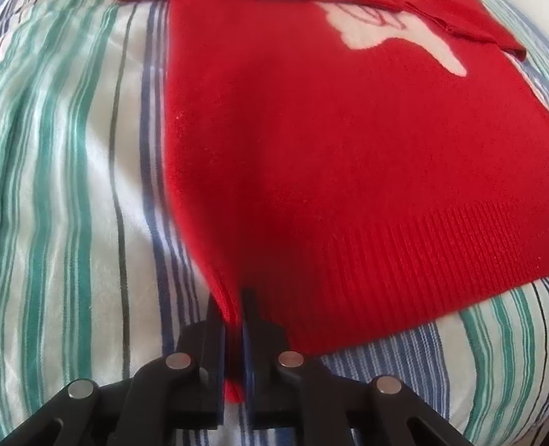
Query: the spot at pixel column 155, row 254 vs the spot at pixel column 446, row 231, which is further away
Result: Farther: the spot at pixel column 446, row 231
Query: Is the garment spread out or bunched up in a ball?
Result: It is mostly spread out flat.
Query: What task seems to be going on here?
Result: The gripper seems to be grasping the edge of a piece of clothing, perhaps to fold or move it.
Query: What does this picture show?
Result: A dark gripper is at the edge of a red knit garment with a pale design, which lies on striped fabric in white, green and blue.
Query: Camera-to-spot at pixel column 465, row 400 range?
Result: Looks like 0.096 metres.
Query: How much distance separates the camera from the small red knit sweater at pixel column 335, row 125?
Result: 0.141 metres, roughly.
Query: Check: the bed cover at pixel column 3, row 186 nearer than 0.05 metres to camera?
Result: No.
